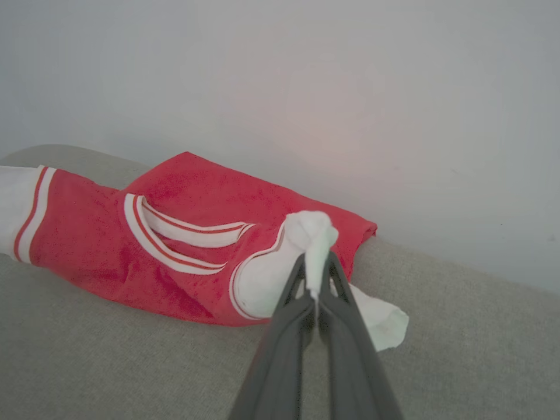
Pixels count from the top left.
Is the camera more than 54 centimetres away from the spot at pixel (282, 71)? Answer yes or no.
no

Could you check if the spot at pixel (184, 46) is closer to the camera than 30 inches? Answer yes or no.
yes

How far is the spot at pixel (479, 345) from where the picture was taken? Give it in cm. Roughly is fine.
around 19 centimetres

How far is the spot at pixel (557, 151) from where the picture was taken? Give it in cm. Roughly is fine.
around 29 centimetres

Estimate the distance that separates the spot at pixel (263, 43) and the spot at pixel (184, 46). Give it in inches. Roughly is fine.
around 5 inches

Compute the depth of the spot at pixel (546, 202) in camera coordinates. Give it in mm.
around 323 millimetres

